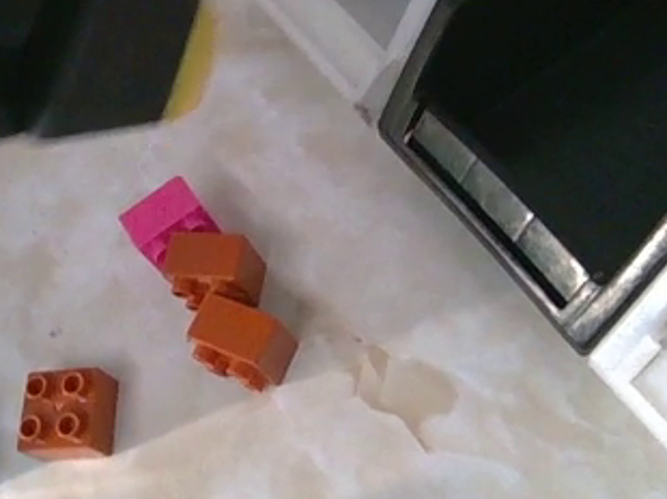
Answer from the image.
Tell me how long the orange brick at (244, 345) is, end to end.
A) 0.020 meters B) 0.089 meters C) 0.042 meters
C
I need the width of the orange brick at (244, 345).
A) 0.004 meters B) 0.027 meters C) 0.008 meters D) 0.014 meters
B
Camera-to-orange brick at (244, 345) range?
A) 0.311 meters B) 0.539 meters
A
